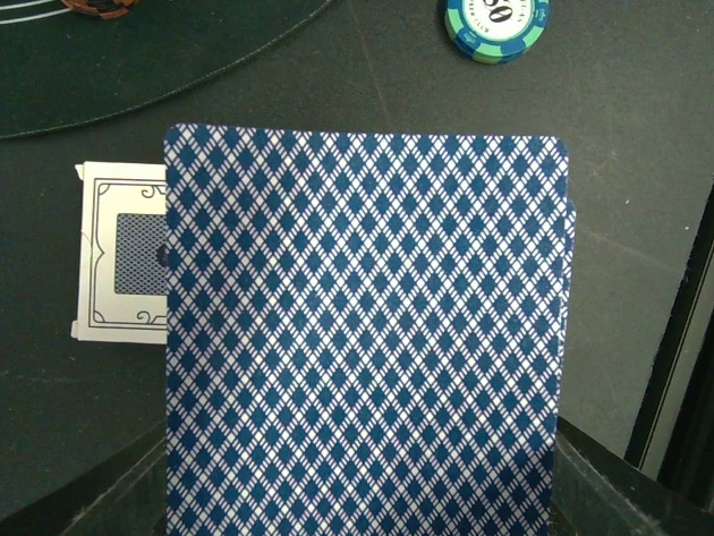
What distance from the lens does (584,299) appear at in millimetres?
178

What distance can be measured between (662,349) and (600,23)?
13.6 centimetres

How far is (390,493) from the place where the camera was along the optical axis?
58 mm

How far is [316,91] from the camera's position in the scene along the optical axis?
0.18m

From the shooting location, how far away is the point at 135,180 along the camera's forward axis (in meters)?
0.16

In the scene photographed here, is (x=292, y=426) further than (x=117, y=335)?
No

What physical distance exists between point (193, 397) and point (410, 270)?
4.1 centimetres

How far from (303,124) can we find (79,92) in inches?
3.52

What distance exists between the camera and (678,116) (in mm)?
179

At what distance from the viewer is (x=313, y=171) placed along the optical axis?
0.236 ft

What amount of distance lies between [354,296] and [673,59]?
0.626 ft

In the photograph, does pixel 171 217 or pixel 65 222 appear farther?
pixel 65 222

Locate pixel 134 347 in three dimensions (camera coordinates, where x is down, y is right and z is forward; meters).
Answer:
(0.032, -0.089, 0.176)

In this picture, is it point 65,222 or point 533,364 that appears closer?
point 533,364

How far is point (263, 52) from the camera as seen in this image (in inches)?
7.01

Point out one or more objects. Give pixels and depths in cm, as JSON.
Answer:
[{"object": "white bordered card", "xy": [119, 268], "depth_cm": 15.8}, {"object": "teal chip", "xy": [495, 17], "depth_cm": 17.3}]

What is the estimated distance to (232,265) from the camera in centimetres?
7.2

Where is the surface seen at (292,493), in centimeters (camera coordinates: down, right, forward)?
(3.8, -1.1, 7.5)
